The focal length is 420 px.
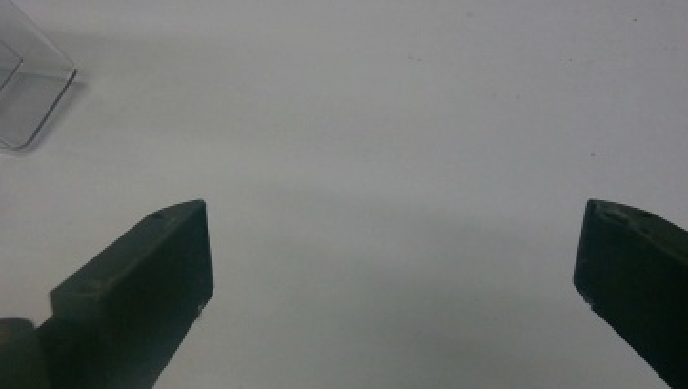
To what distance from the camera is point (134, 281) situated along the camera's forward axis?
68 millimetres

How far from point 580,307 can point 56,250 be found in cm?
22.3

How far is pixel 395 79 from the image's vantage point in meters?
0.226

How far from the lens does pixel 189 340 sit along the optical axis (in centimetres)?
16.2

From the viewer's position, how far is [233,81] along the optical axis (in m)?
0.238

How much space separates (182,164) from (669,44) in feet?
0.879

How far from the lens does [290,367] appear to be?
15.3cm

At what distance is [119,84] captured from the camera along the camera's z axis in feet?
0.809

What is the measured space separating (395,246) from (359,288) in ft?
0.077

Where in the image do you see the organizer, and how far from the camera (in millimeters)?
[2, 79], 263 millimeters

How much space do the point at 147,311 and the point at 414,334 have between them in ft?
0.353

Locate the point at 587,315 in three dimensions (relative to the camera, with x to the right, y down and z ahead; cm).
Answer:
(9.1, 4.5, 15.2)

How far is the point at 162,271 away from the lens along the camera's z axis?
2.99 inches

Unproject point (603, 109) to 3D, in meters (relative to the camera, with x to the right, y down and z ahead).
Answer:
(0.129, -0.042, 0.201)

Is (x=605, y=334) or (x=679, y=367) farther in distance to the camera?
(x=605, y=334)

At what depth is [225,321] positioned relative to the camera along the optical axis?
0.165m

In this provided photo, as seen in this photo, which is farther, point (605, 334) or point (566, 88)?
point (566, 88)

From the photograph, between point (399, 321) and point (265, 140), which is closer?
point (399, 321)
